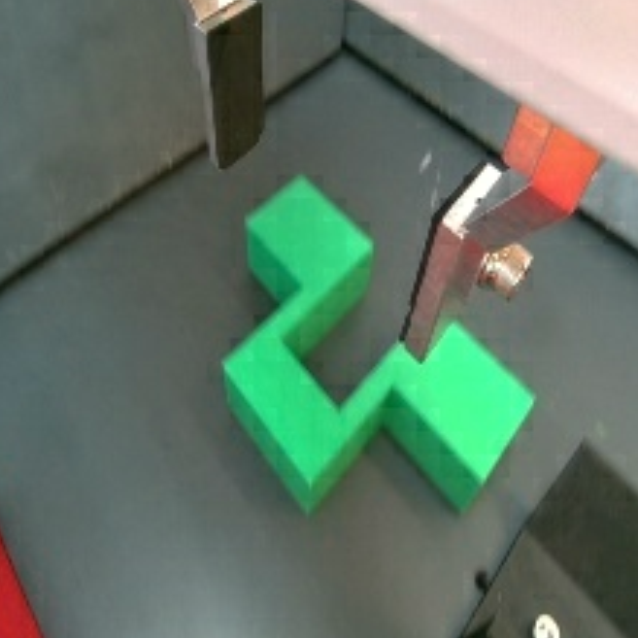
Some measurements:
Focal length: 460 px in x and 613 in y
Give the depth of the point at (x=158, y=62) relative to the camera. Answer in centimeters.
30.4cm
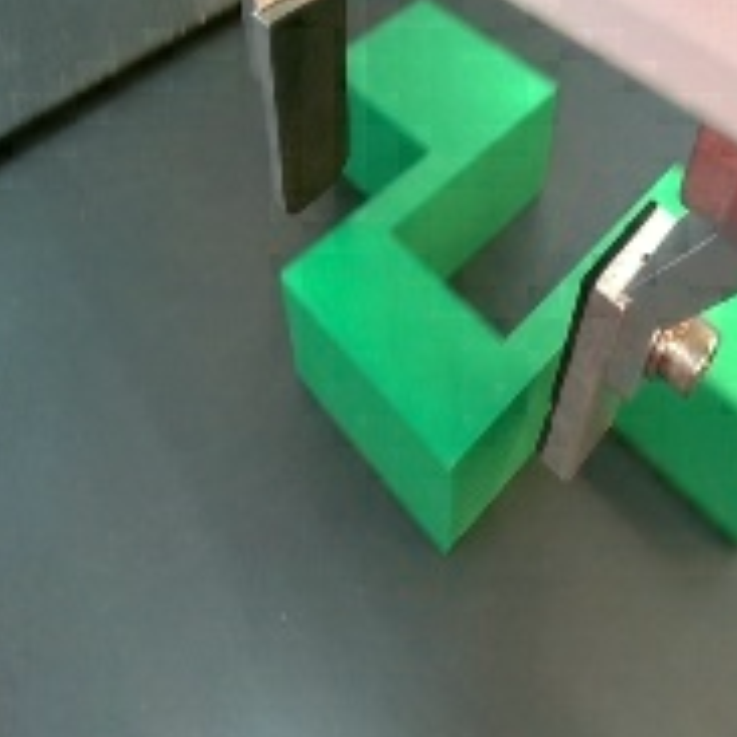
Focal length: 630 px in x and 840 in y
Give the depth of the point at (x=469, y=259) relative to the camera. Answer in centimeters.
20.5cm
